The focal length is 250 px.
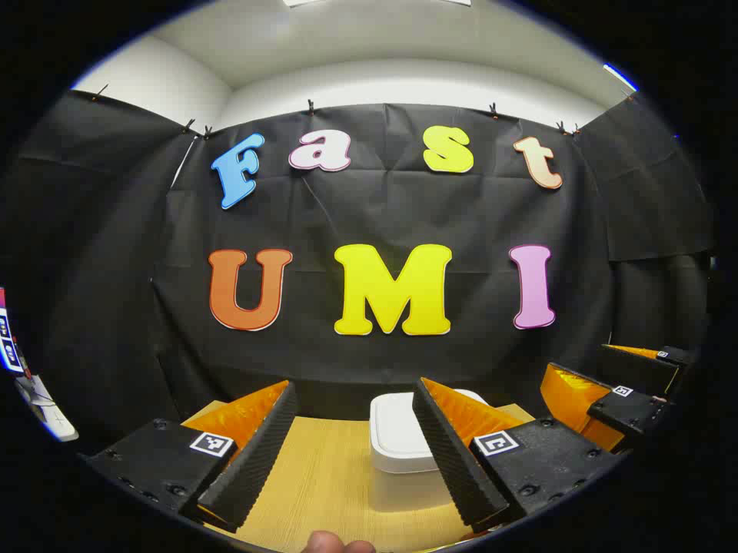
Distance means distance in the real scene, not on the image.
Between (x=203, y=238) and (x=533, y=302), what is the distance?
1083mm

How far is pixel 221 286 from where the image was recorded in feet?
2.146

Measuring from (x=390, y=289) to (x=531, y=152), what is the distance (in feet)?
2.705

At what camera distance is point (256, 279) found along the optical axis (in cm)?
66.3

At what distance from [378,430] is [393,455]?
0.221ft

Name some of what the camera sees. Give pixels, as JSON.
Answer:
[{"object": "pale wooden counter", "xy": [332, 484]}]

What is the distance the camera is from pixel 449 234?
2.306 feet

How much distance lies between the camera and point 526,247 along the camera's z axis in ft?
2.222

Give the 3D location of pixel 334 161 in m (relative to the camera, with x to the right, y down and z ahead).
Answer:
(-0.106, -0.418, 0.703)

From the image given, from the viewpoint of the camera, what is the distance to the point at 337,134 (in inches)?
28.09

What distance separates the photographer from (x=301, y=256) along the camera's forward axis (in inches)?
26.60

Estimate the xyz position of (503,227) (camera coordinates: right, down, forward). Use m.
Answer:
(0.440, -0.183, 0.709)

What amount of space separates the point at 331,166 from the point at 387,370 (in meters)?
0.724

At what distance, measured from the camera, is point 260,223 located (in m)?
0.679

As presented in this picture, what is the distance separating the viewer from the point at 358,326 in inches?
26.16
